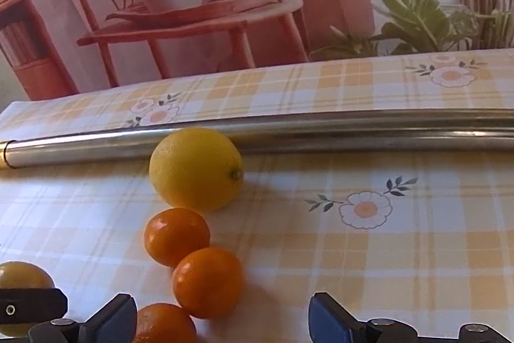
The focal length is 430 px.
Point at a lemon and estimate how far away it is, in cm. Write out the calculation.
Location: (195, 168)
Edges: (149, 169), (242, 169)
Size in pixels = 242 − 149 = 93 px
Physical size ≈ 5.9 cm
Distance = focal length × physical size / size in pixels = 430 × 5.9 / 93 = 27.3 cm
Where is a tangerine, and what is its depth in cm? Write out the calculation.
Location: (207, 282)
Edges: (207, 247), (207, 319)
Size in pixels = 319 − 247 = 72 px
Physical size ≈ 3.6 cm
Distance = focal length × physical size / size in pixels = 430 × 3.6 / 72 = 21.5 cm
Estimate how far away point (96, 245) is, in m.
0.297
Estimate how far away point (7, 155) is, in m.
0.407
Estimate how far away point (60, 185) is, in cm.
36.9
